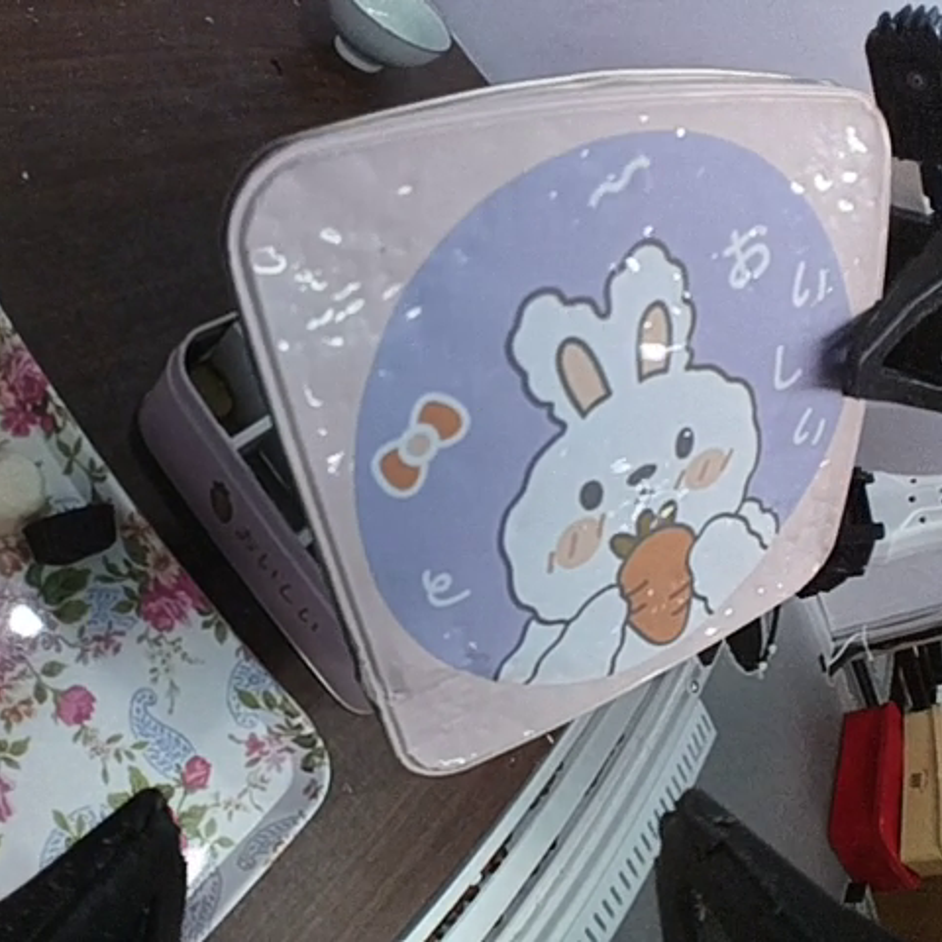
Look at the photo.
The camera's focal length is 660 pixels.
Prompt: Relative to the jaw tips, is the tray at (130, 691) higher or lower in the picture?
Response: In the picture, the tray at (130, 691) appears higher than the jaw tips.

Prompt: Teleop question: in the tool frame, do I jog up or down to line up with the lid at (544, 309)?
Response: In the gripper's frame, the vertical direction toward the lid at (544, 309) is up.

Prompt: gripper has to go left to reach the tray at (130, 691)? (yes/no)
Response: yes

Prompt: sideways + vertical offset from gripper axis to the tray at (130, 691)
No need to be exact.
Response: The in-plane displacement from the gripper axis to the tray at (130, 691) amounts to 11cm to the left and 8cm down.

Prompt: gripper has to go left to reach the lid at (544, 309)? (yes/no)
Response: no

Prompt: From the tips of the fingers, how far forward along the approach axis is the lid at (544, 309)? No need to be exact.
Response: Ignoring sideways offset, the lid at (544, 309) is ahead of the fingertips along the approach axis by 8cm.

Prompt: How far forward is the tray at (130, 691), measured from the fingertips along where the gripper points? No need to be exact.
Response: Measured along the approach axis, the fingertips are short of the tray at (130, 691) by 11cm.

